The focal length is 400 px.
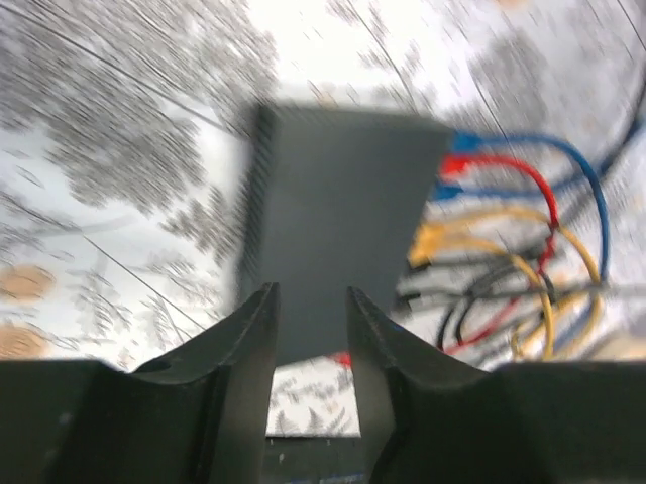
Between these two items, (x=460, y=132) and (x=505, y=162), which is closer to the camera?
(x=460, y=132)

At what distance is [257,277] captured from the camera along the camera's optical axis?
19.9 cm

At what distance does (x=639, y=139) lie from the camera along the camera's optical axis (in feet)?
1.11

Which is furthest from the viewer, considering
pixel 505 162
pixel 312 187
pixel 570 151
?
pixel 570 151

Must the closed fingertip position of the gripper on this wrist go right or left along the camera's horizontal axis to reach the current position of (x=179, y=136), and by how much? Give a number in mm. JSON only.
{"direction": "left", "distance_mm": 57}

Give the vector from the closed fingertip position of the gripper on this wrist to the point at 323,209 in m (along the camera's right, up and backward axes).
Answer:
(0.005, 0.036, -0.043)

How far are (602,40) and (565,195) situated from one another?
125 mm

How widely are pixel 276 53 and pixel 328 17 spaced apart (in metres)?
0.03

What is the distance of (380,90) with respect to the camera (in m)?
0.20

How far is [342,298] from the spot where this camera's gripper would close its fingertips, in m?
0.09

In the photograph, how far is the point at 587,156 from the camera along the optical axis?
12.45 inches

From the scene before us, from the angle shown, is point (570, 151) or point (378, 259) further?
point (570, 151)

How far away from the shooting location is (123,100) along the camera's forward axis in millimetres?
153

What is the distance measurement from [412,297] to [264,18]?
22.2 cm

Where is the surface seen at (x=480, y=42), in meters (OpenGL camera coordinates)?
(0.089, 0.109, -0.210)

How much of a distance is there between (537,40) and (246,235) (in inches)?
7.91

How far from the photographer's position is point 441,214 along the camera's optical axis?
274mm

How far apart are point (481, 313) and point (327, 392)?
0.17m

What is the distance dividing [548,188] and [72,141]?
0.32 metres

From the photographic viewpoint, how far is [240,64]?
164 mm

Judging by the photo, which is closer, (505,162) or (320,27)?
(320,27)

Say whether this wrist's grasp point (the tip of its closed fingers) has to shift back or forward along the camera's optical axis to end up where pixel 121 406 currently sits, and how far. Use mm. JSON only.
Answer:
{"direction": "back", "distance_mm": 115}

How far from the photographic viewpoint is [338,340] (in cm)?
25.5

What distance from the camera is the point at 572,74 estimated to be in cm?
25.5

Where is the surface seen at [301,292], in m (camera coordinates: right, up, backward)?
(-0.008, -0.026, -0.218)

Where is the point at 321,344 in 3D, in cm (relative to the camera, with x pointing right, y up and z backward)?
(0.4, -6.2, -25.0)

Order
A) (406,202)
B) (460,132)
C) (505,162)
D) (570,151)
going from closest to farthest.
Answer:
(406,202) < (460,132) < (505,162) < (570,151)
